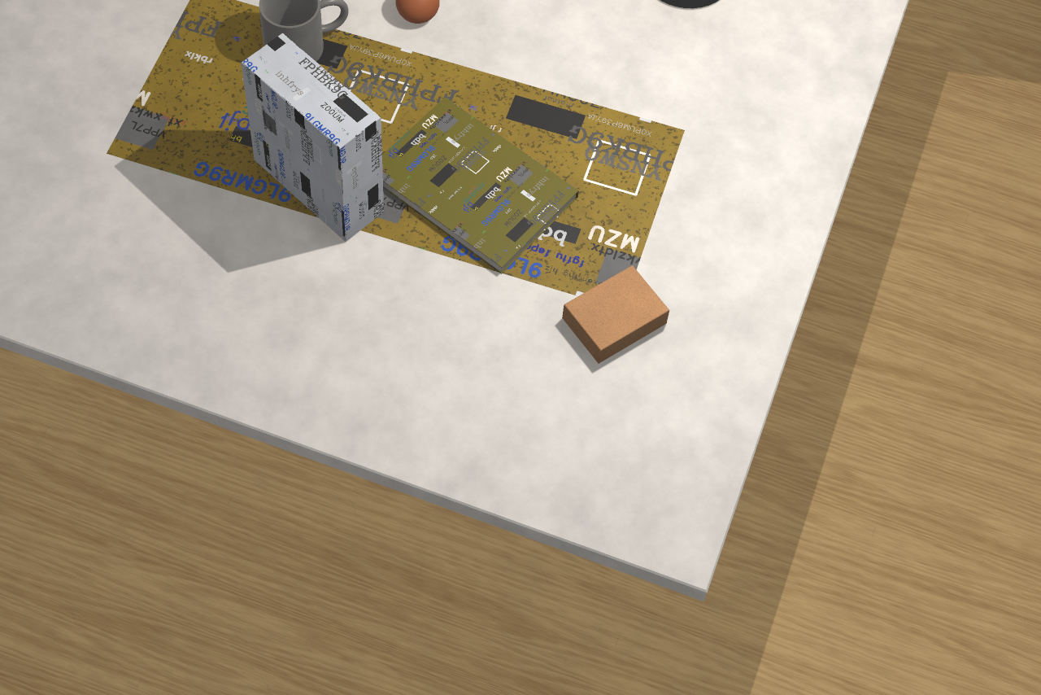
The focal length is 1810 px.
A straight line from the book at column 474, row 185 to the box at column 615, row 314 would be 0.25 metres long.
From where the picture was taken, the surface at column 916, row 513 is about 2.88 metres away.
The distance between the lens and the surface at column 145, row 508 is 2.82 metres.
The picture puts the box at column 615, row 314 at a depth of 2.09 metres.
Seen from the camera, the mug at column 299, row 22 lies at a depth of 2.31 metres.
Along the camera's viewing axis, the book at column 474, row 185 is 2.19 metres out.
